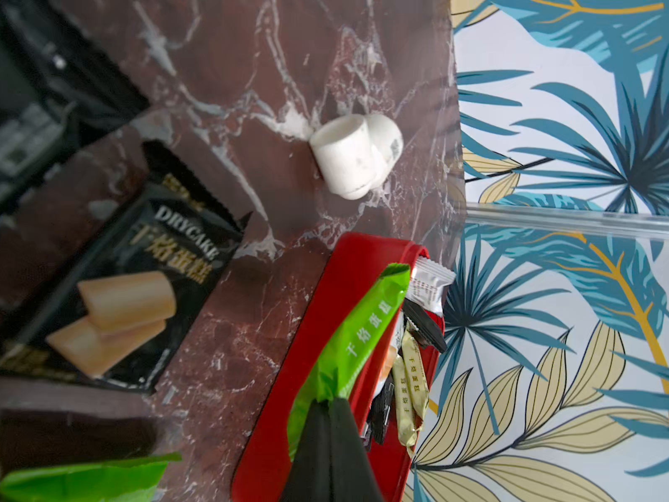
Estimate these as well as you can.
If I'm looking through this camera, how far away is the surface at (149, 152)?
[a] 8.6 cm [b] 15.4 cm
a
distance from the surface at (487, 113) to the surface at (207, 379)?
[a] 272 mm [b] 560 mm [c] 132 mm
b
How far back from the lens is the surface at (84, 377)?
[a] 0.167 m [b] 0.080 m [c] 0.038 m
b
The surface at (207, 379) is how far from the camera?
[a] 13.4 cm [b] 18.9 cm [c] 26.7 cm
a
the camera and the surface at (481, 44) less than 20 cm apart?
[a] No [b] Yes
a
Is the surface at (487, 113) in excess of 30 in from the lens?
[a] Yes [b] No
b
